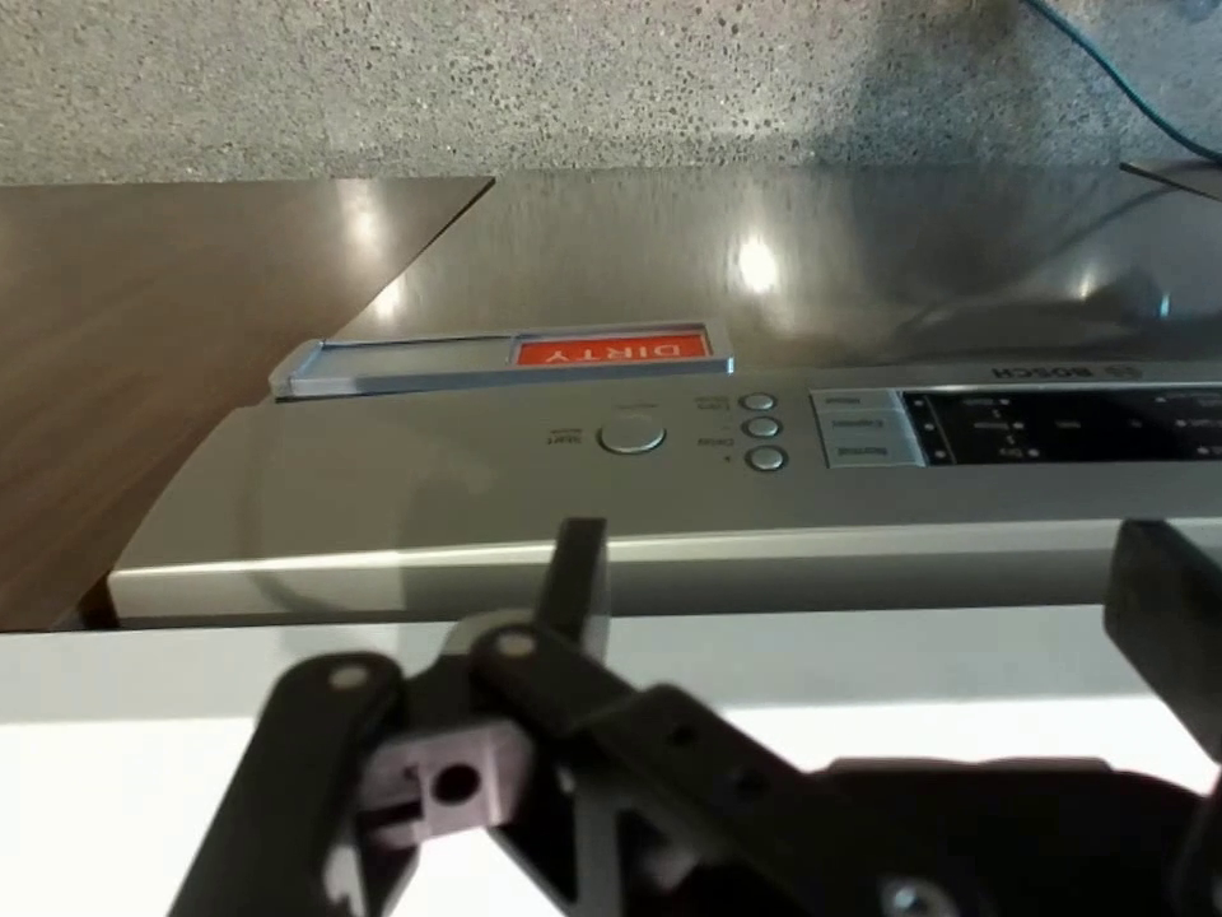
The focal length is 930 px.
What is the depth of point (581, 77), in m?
0.934
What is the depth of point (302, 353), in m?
0.370
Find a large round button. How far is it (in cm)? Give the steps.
Position in the image: (632, 434)
Edge pixels: (600, 432), (666, 432)
Size in pixels = 666 − 600 = 66 px
Physical size ≈ 2.1 cm
Distance from the camera = focal length × physical size / size in pixels = 930 × 2.1 / 66 = 29.6 cm
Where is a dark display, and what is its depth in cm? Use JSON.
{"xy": [1092, 427], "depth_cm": 29.5}
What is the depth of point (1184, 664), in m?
0.137
